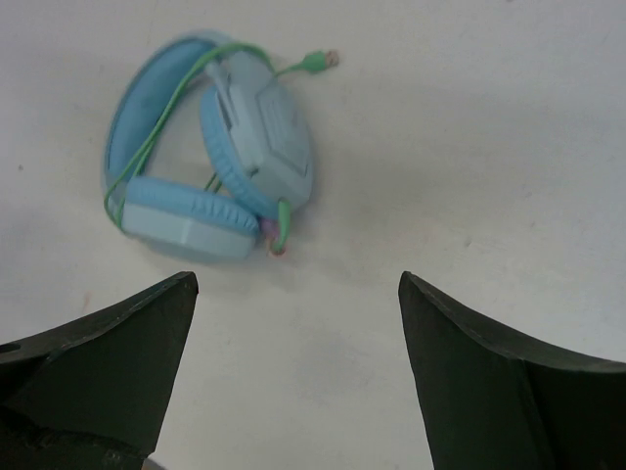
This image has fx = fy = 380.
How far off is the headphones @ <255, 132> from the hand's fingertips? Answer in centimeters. 15.3
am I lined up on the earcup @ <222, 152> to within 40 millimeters no
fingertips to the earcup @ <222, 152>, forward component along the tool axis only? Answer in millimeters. 133
